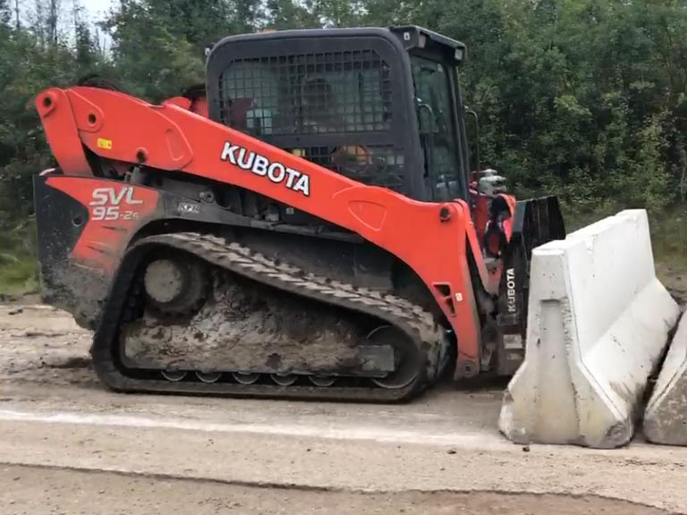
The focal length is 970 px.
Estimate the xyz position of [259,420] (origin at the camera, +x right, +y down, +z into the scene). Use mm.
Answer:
(-495, 966, 5734)

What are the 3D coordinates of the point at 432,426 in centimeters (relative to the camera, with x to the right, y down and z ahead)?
(51, 96, 552)

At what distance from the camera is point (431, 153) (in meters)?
6.77

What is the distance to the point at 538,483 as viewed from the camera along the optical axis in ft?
13.9

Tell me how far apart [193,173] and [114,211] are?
61cm

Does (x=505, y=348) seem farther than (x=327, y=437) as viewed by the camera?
Yes

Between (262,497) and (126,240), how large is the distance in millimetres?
2951

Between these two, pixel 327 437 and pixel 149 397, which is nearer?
pixel 327 437

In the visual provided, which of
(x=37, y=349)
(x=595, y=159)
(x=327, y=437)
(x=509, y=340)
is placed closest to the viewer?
(x=327, y=437)

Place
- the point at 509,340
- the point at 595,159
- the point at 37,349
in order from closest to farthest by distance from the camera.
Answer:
the point at 509,340 < the point at 37,349 < the point at 595,159

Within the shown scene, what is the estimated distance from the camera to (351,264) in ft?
21.4

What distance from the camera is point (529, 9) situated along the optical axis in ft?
52.7

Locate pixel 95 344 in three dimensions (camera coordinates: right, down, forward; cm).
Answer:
(-170, 60, 662)

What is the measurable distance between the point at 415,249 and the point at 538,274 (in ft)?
4.19

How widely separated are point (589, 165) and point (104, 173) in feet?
30.9

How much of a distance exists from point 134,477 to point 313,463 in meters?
0.84

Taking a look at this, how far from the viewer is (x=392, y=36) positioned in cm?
639

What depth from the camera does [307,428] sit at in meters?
5.48

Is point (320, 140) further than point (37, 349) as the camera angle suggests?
No

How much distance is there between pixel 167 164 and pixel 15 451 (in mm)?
2358

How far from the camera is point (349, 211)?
6.30m

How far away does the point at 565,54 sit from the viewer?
15.4 meters

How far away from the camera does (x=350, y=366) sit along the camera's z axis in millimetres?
6230
